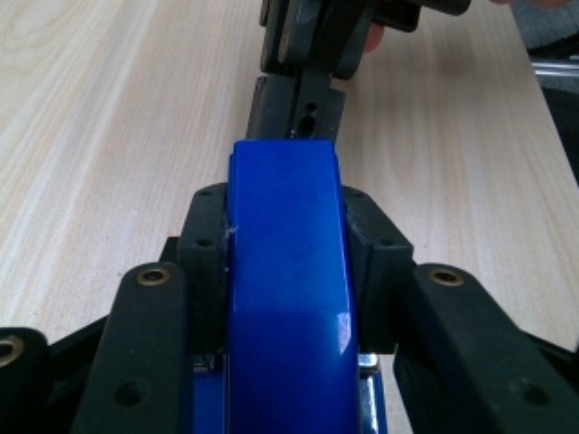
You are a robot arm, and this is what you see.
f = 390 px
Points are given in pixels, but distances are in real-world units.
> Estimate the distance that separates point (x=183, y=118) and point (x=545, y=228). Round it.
15 centimeters.
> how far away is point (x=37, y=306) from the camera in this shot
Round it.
13 centimeters.
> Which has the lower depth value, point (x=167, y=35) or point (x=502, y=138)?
Point (x=502, y=138).
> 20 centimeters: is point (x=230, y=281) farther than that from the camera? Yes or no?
No.
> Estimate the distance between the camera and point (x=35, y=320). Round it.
12 centimeters.
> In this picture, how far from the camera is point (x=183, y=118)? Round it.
17 centimeters.
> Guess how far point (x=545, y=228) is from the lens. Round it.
15 centimeters.
